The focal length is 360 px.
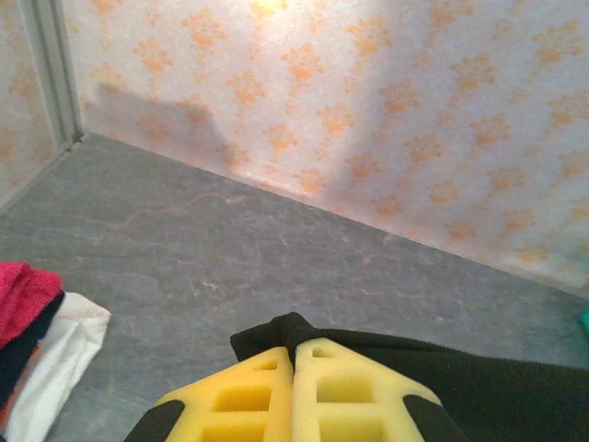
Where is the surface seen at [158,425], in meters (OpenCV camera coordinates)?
(-0.020, 0.032, 0.056)

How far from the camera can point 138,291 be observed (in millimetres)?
451

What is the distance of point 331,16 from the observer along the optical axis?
1.484ft

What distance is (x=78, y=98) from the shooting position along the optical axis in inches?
23.43

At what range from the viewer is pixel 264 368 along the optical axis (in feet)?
0.253

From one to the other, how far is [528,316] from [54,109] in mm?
852

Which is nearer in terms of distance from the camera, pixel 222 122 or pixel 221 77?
pixel 221 77

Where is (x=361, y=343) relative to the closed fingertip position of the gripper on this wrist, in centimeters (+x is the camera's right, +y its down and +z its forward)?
(1.9, -0.1, 0.8)

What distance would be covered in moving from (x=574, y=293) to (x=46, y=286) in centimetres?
83.9

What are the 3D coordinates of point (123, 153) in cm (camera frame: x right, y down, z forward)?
(-27.9, -11.5, 60.5)

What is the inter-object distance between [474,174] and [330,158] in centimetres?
22.7

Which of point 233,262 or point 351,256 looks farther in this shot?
point 351,256

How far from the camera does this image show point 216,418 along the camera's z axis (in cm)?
5.8

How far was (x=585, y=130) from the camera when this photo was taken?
19.44 inches

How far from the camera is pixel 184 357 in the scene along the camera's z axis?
413mm

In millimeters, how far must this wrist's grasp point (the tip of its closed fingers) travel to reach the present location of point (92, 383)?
370

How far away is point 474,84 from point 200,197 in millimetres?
430

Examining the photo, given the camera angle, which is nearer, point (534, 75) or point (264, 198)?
point (534, 75)

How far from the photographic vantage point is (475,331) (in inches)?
21.66

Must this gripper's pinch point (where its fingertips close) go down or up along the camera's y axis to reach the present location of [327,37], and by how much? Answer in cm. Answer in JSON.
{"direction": "up", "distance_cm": 27.6}

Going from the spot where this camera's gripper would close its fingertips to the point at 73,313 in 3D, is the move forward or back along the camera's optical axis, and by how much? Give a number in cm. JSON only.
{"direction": "forward", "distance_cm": 30.2}

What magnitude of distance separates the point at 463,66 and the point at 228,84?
324mm

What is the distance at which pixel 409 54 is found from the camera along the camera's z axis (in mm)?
467

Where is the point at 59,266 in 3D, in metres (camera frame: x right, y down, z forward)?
(-0.286, 0.055, 0.445)

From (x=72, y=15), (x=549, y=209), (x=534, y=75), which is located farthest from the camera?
(x=549, y=209)

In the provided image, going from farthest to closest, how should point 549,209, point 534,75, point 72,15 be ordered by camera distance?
point 549,209 > point 72,15 > point 534,75

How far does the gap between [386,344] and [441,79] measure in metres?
0.472
